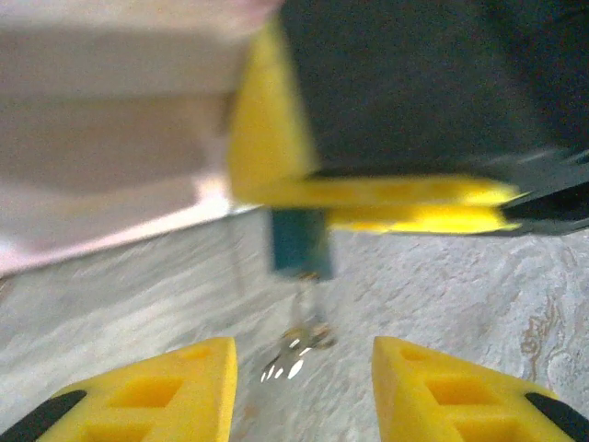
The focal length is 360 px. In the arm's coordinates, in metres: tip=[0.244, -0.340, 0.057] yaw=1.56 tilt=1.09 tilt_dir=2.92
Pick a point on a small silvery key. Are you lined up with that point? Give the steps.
Small silvery key: at (299, 338)
Spot straight below the gripper: (260, 385)
Gap right in the picture ≈ 0.014 m
Gap up in the picture ≈ 0.018 m
Picture right, in the arm's axes = (cos(yaw), sin(yaw)) = (cos(1.56), sin(1.56)) = (0.011, 1.000)
Picture up, in the arm's axes = (-sin(yaw), cos(yaw)) = (-1.000, 0.011)
Move = gap right × picture right + gap up × picture up = 0.014 × (0.011, 1.000) + 0.018 × (-1.000, 0.011) = (-0.018, 0.014) m
Goal = tip + move = (0.244, -0.340) + (-0.018, 0.014) = (0.226, -0.326) m
Distance to move = √((-0.018)² + 0.014²) = 0.023 m
Lined up (within 0.02 m)? 0.023 ≥ 0.02, so no
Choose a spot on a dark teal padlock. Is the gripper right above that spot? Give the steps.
Dark teal padlock: at (299, 241)
Spot straight below the gripper: (260, 385)
Gap right in the picture ≈ -0.009 m (measured parallel to the ground, though from here the point appears right of the landing spot)
Gap up in the picture ≈ 0.022 m
Picture right, in the arm's axes = (cos(yaw), sin(yaw)) = (cos(1.56), sin(1.56)) = (0.011, 1.000)
Picture up, in the arm's axes = (-sin(yaw), cos(yaw)) = (-1.000, 0.011)
Move = gap right × picture right + gap up × picture up = -0.009 × (0.011, 1.000) + 0.022 × (-1.000, 0.011) = (-0.022, -0.009) m
Goal = tip + move = (0.244, -0.340) + (-0.022, -0.009) = (0.222, -0.349) m
Distance to move = √((-0.022)² + (-0.009)²) = 0.024 m
Lined up (within 0.02 m)? 0.024 ≥ 0.02, so no
